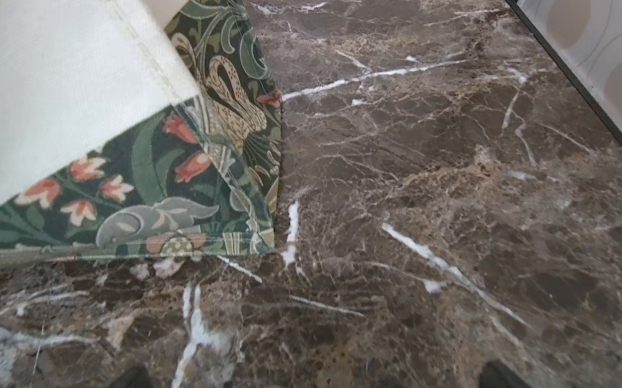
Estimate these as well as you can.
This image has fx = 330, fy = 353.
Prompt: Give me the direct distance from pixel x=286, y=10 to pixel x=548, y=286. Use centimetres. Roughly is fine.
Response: Around 30 cm.

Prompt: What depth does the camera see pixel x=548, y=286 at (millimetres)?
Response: 176 mm or so.

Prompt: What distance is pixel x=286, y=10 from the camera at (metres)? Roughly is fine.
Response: 0.33 m, roughly.

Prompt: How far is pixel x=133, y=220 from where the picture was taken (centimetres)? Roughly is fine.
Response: Depth: 14 cm.

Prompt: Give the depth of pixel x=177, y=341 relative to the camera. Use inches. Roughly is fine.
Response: It's 6 in away.

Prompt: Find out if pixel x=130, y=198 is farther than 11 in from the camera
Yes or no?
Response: No.

